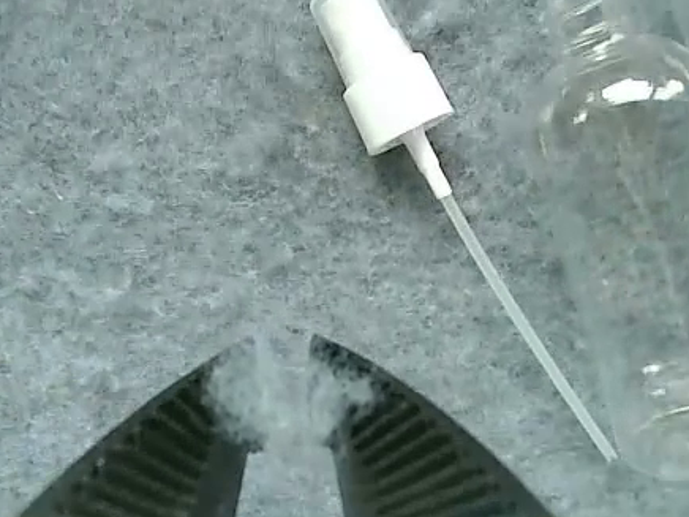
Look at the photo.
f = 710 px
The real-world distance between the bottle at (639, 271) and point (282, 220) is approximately nine centimetres.
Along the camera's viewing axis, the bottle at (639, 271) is nineteen centimetres out.
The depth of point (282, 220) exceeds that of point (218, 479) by nine centimetres.
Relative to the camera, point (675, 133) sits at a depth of nineteen centimetres.
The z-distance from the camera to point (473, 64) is nineteen centimetres.
